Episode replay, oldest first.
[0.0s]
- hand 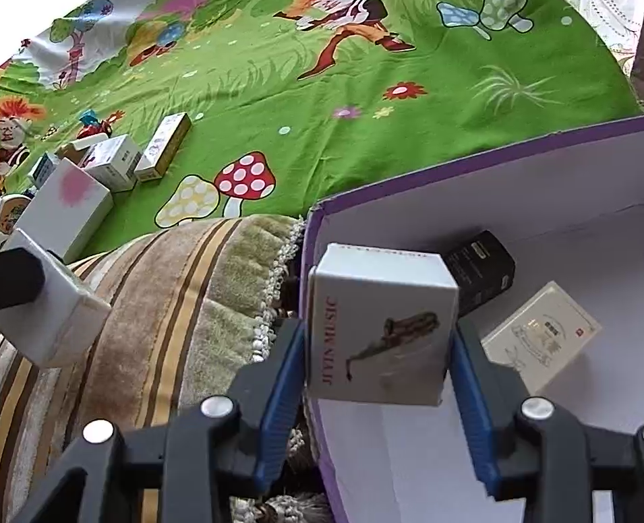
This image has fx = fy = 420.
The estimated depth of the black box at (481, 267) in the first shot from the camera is 11.3 inches.
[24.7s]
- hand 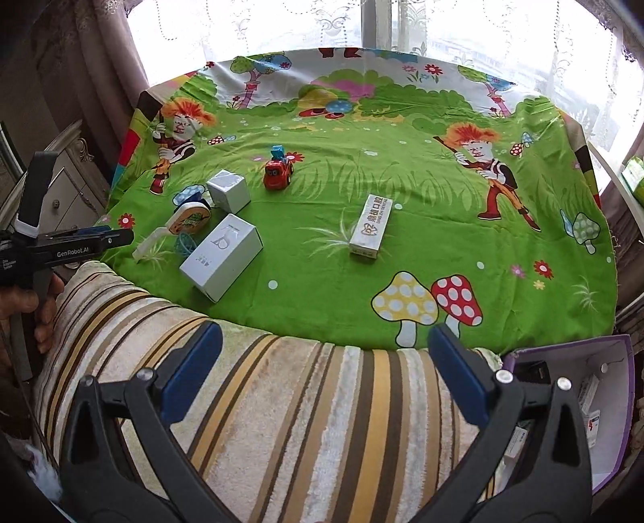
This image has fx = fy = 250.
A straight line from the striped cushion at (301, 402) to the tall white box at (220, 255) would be 6.2 inches long.
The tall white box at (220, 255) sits 8.8 inches from the camera.
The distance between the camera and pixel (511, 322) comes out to 7.6 inches.
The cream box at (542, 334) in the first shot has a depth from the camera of 9.2 inches.
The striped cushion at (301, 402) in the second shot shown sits 4.6 inches from the camera.
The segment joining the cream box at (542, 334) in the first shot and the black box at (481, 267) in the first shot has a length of 2.8 inches.
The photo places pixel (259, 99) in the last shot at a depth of 19.0 inches.
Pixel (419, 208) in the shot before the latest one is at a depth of 11.0 inches.
